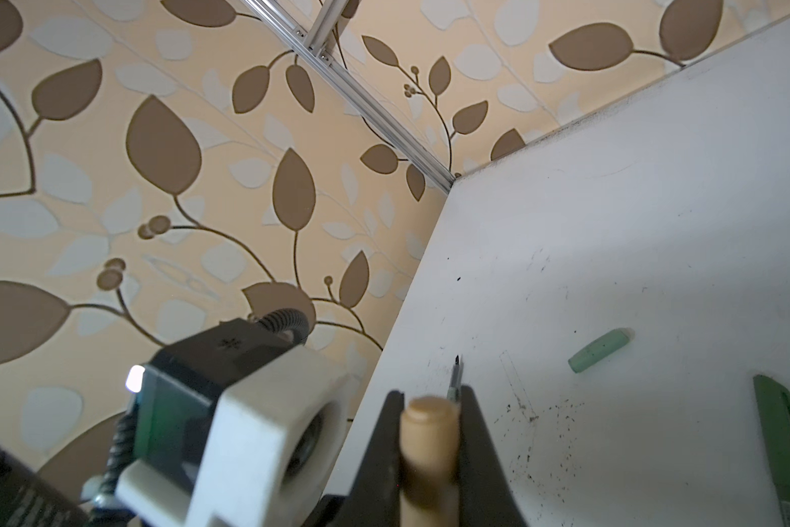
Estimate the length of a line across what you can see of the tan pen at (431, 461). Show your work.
Physical span ≈ 1.2 cm
Edges: (400, 461), (457, 461)
Span in pixels = 457 - 400 = 57 px
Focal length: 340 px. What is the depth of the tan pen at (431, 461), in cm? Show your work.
Distance from the camera = focal length * physical span / span in pixels = 340 * 1.2 / 57 = 7.2 cm
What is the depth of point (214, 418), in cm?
10.2
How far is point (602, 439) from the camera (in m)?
0.28
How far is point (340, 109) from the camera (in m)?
0.76
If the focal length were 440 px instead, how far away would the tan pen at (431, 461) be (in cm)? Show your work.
Distance from the camera = focal length * physical span / span in pixels = 440 * 1.2 / 57 = 9.3 cm
